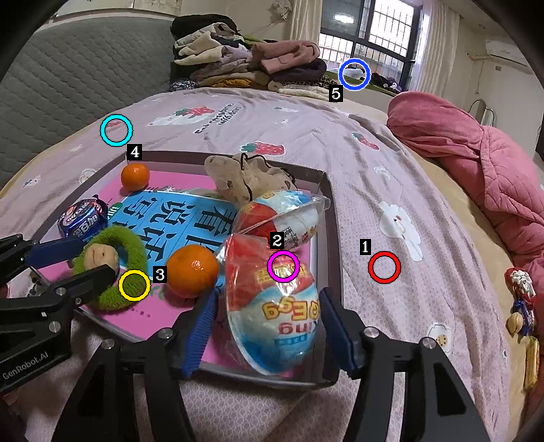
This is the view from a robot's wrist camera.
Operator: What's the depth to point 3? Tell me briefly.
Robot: Looking through the camera, point 3 is about 11.7 cm away.
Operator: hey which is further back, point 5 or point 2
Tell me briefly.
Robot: Between point 5 and point 2, the more distant from the lens is point 5.
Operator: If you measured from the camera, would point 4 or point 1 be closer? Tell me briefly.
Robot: Of point 1 and point 4, the one nearer the lens is point 1.
